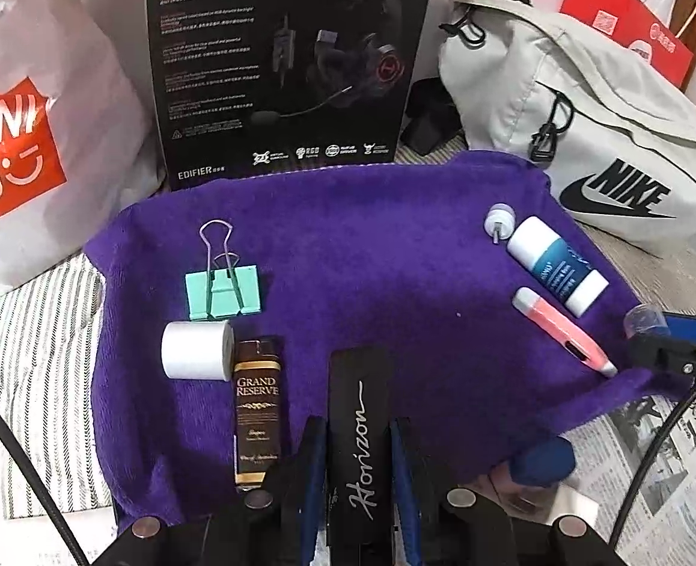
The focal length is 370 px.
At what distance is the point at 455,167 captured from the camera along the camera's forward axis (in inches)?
11.15

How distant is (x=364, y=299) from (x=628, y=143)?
0.957ft

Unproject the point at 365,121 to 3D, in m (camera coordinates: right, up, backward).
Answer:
(0.015, 0.143, -0.303)

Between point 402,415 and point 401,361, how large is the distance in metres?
0.032

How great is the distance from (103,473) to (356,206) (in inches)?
8.96

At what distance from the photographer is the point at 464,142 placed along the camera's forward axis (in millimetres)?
411

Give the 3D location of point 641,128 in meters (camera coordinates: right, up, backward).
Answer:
(0.285, 0.168, -0.256)

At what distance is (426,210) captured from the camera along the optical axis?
0.923 feet

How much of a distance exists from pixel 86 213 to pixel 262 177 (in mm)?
131

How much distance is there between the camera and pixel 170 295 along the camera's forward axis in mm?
204

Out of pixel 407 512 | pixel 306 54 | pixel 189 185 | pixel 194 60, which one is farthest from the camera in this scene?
pixel 189 185

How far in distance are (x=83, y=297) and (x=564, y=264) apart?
0.331 metres

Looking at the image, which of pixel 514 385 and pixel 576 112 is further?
pixel 576 112

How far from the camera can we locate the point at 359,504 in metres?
0.097

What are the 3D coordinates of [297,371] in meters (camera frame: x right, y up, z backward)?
(-0.026, -0.045, -0.184)

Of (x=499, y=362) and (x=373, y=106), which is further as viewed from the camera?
(x=373, y=106)

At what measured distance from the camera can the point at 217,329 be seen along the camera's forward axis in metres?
0.163

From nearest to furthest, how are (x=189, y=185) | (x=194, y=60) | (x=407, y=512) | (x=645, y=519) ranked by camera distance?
(x=407, y=512), (x=645, y=519), (x=194, y=60), (x=189, y=185)

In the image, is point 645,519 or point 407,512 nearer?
point 407,512

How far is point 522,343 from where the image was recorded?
21.0cm

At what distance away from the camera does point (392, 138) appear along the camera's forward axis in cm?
32.6

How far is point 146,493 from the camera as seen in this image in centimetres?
10.7

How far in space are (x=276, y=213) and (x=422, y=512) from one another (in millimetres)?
215
